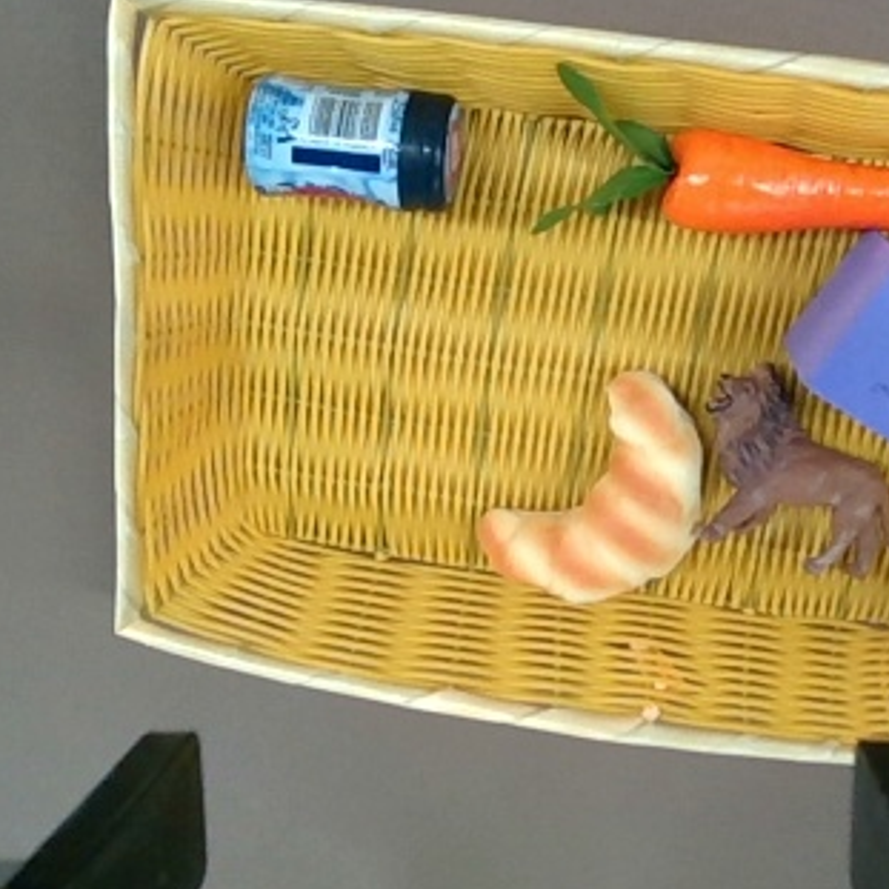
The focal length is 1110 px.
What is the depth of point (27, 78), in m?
0.481
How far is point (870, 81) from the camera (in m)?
0.393
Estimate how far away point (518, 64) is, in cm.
41.1
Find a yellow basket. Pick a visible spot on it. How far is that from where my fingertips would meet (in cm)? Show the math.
Where the fingertips would meet: pixel (540, 764), depth: about 16.4 cm
Yellow basket: pixel (350, 378), depth: about 50.7 cm
Ahead = object depth - fingertip depth = 50.7 - 16.4 = 34.3 cm
Right of the fingertips: about -11.0 cm
Down from the fingertips: about -5.2 cm
Total distance = sqrt(ahead^2 + right^2 + down^2) = sqrt(34.3^2 + (-11.0)^2 + (-5.2)^2) = 36.4 cm
